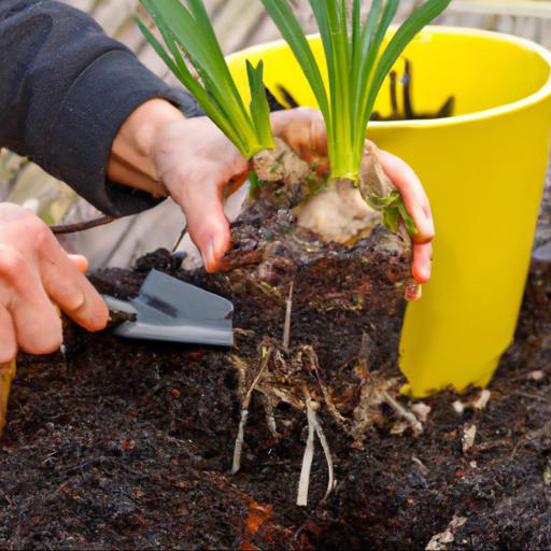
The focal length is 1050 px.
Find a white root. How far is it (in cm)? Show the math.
Position in the image: (245, 414)
Endpoints: (231, 472), (269, 349)
Span in the image = sqrt((269 - 231)**2 + (472 - 349)**2) = 129 px
Real span ~ 7.3 cm
Distance from the camera = focal length * real span / span in the image = 1050 * 7.3 / 129 = 59.4 cm
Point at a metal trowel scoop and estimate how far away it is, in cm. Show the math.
Position in the image: (175, 313)
Endpoints: (107, 304), (232, 323)
Span in the image = sqrt((232 - 107)**2 + (323 - 304)**2) = 126 px
Real span ~ 8.0 cm
Distance from the camera = focal length * real span / span in the image = 1050 * 8.0 / 126 = 66.7 cm
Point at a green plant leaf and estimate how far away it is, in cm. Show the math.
Position in the image: (259, 104)
Endpoints: (248, 59), (267, 147)
Span in the image = sqrt((267 - 248)**2 + (147 - 59)**2) = 90 px
Real span ~ 4.8 cm
Distance from the camera = focal length * real span / span in the image = 1050 * 4.8 / 90 = 56.0 cm
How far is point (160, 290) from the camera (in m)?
0.691
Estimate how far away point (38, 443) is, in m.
0.573
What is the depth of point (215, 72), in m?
0.559
